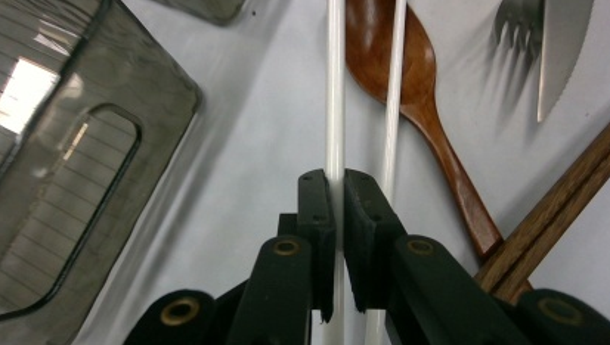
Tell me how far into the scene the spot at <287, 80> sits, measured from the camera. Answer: 17.0 cm
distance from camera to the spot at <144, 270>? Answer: 16.1 cm
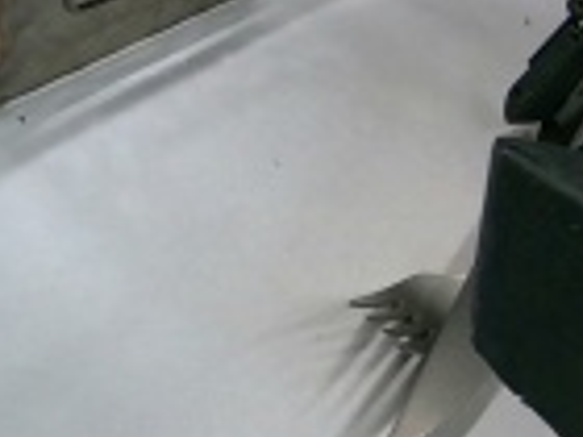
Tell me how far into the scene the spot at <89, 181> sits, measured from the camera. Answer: 28.4 cm
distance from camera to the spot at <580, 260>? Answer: 9.0 cm
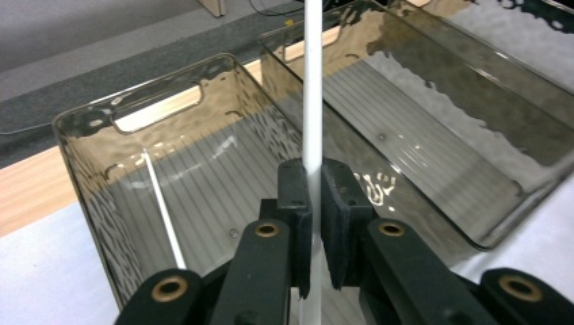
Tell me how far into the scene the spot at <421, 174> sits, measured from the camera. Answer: 29.6 cm
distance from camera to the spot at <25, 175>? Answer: 29.7 cm
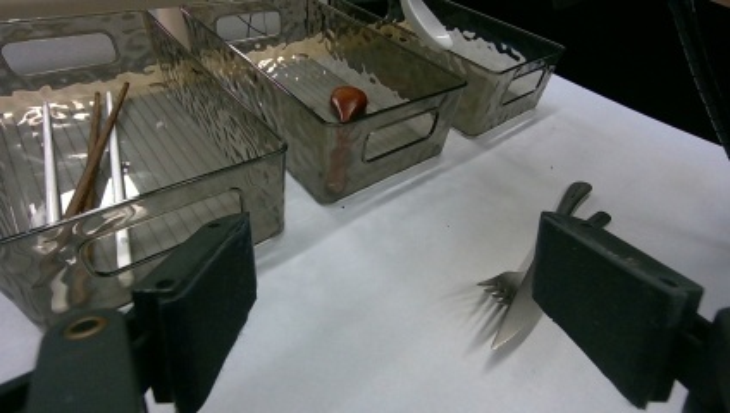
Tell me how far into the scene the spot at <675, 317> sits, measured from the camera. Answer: 6.1 cm
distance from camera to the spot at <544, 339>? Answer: 24.3 cm
